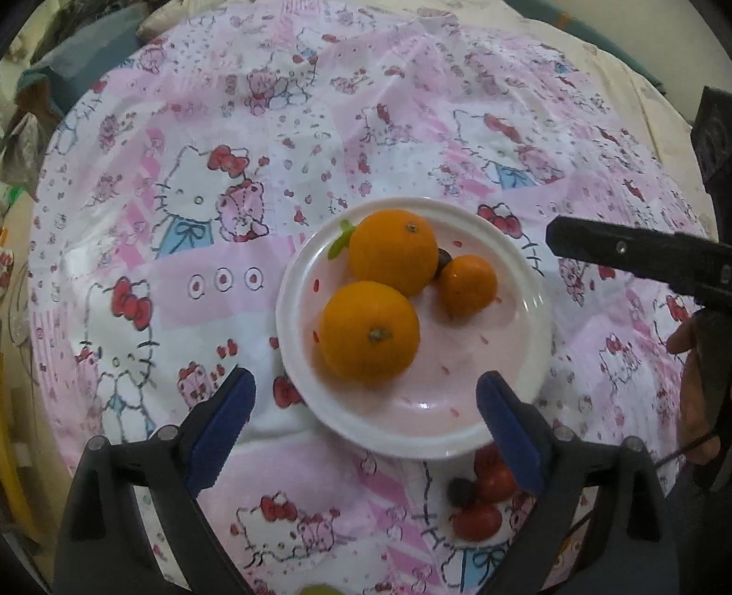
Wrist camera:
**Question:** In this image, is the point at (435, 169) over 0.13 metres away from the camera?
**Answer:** Yes

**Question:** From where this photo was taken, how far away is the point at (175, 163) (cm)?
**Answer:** Approx. 22.4 centimetres

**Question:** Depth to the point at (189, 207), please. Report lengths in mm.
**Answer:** Approx. 210 millimetres

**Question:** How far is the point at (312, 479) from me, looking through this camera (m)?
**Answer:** Approx. 0.160 metres

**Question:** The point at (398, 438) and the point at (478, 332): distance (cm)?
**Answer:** Approx. 10.4 centimetres

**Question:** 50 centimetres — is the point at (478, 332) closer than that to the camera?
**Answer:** Yes

